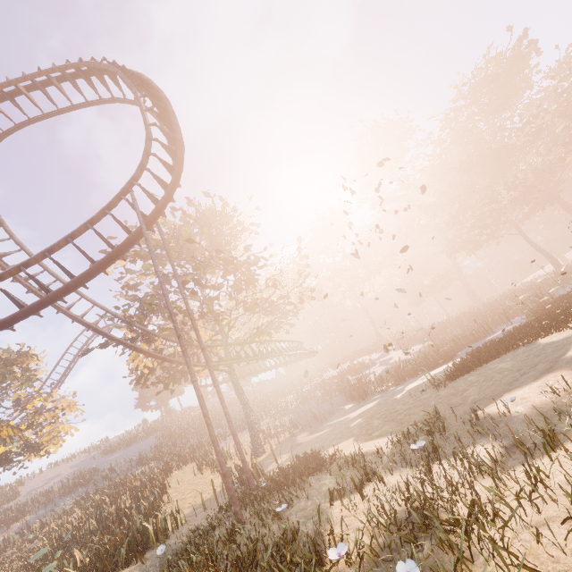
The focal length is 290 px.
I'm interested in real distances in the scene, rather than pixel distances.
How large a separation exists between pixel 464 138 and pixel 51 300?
58215mm

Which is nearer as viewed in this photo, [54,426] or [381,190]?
[54,426]

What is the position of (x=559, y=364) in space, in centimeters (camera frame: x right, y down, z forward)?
(703, 201, 736)

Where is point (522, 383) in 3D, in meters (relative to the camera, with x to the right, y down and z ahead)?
(6.28, 2.60, 7.60)

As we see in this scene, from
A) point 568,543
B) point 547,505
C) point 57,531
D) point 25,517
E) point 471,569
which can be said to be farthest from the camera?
point 25,517

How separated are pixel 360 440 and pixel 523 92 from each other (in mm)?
65930

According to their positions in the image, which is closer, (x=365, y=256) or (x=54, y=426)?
(x=54, y=426)

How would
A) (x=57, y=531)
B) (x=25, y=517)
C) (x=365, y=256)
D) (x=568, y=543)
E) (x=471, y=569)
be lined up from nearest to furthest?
(x=568, y=543), (x=471, y=569), (x=57, y=531), (x=25, y=517), (x=365, y=256)

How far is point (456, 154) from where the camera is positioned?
163ft

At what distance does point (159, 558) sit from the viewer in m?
8.90

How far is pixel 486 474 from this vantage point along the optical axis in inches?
172

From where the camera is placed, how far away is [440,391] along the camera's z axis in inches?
422

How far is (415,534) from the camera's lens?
13.2 feet

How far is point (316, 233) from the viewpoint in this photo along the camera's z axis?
51562 mm

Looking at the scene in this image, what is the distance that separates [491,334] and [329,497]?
73.1 ft

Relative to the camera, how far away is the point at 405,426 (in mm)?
9031

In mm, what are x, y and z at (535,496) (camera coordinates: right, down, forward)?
(3066, 2583, 3510)

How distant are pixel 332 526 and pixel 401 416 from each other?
252 inches

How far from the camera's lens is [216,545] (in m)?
6.50

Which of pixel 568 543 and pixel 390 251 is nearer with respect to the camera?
pixel 568 543

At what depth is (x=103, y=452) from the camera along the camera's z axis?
4919 cm

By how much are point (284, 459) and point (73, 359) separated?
38.0 m

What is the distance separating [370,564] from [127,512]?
2038 cm
